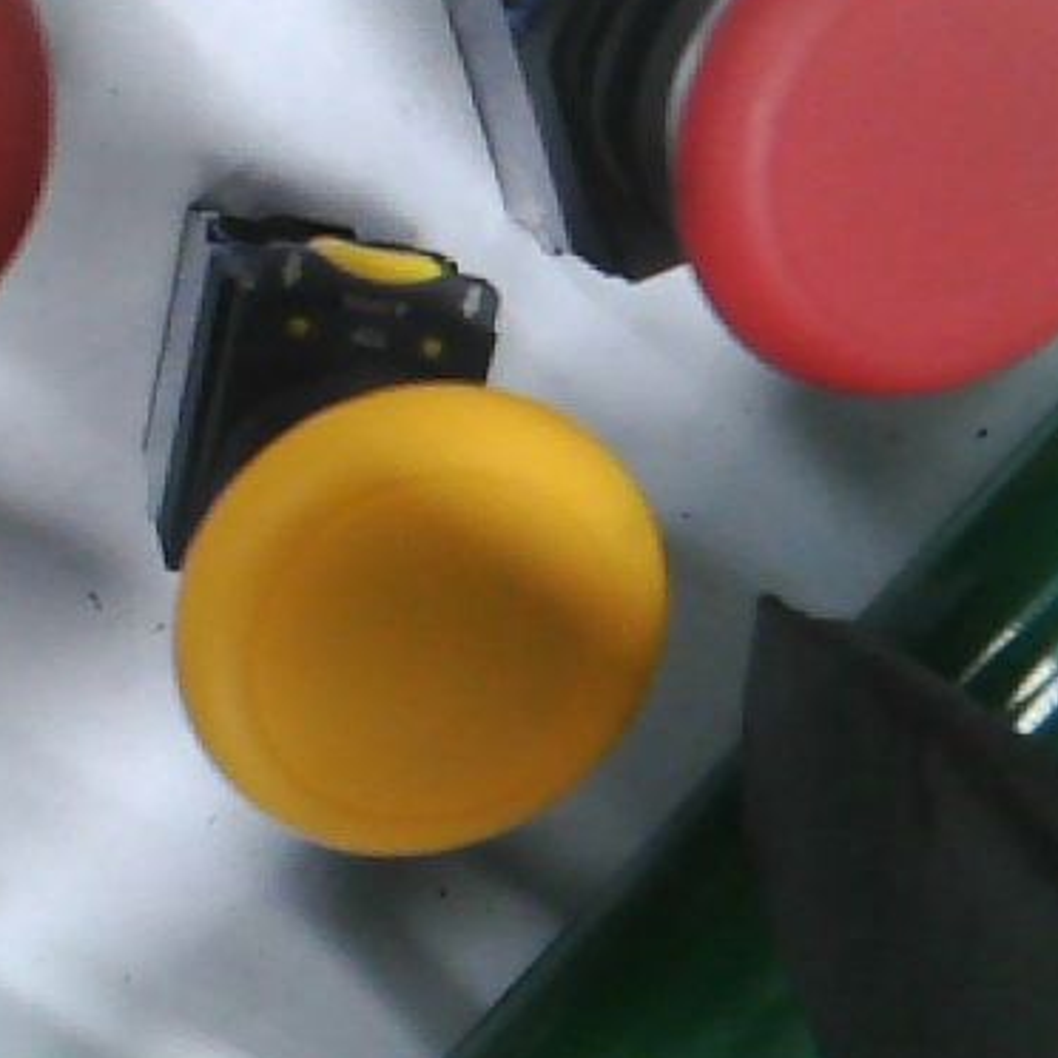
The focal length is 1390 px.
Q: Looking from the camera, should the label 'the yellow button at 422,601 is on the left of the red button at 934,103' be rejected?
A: no
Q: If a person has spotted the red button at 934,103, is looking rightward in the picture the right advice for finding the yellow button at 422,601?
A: no
